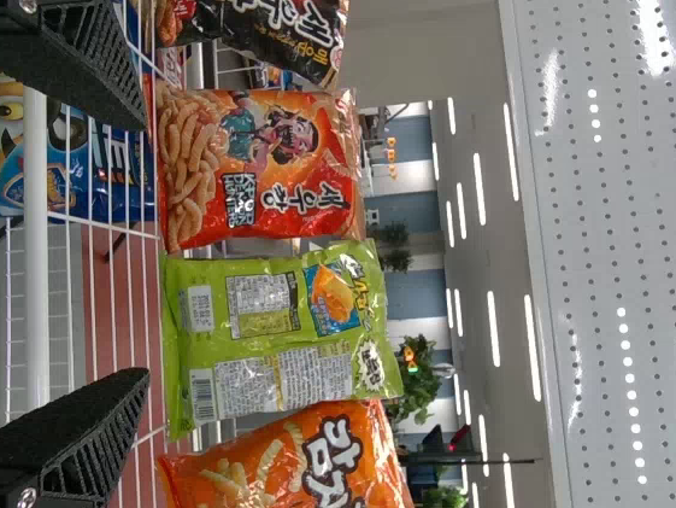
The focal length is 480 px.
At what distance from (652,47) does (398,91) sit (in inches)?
66.77

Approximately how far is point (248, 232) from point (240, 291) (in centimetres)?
6.4

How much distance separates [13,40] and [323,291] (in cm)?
36.4

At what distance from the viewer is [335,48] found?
19.56 inches

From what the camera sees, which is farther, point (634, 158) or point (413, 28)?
point (413, 28)

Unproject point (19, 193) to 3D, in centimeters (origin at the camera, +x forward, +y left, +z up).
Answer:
(42.5, 28.9, 5.5)

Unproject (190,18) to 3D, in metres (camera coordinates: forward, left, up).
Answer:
(0.438, 0.138, 0.221)

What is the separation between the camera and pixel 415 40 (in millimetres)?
1713

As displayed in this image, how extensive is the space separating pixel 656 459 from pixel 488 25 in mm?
1598

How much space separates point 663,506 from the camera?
0.434 metres

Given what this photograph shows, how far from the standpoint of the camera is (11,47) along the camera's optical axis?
11.2cm

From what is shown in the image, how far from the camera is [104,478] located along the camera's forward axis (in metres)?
0.126

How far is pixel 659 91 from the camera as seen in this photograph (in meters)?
0.475

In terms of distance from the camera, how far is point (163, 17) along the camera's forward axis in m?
0.439

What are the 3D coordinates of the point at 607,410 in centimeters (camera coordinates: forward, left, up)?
(45.1, -25.7, -15.0)

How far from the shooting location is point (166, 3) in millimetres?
435

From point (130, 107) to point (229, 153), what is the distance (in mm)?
301

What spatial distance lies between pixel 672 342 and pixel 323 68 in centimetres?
43.8

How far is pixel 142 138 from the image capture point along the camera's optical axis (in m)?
0.474

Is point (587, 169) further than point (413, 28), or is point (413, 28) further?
point (413, 28)
